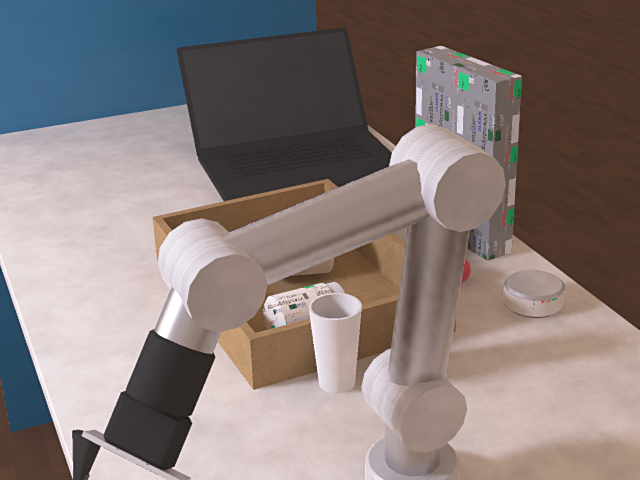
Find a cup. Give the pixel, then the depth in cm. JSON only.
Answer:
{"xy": [336, 339], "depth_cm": 132.7}

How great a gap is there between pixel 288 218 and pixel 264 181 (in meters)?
0.917

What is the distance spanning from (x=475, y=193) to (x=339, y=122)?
1.133 m

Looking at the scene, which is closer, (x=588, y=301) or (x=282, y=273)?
(x=282, y=273)

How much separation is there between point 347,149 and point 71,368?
0.804 meters

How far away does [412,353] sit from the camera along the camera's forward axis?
1.107 meters

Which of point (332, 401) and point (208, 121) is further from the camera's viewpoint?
point (208, 121)

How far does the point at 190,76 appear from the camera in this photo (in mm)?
2079

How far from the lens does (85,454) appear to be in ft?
3.449

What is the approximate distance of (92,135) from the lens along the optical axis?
7.212 ft

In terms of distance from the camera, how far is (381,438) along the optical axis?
1.287 m

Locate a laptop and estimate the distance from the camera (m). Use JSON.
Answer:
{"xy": [278, 112], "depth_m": 2.112}

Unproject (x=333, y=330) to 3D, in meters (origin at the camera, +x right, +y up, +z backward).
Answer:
(0.016, -0.110, -1.320)

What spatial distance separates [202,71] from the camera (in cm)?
208.6

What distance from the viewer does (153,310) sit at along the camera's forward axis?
156.9 cm

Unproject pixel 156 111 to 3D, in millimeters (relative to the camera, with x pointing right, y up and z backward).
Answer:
(-348, 273, -2314)

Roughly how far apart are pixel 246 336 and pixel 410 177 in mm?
416

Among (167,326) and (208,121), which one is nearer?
(167,326)

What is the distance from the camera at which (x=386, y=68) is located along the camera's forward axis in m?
4.826
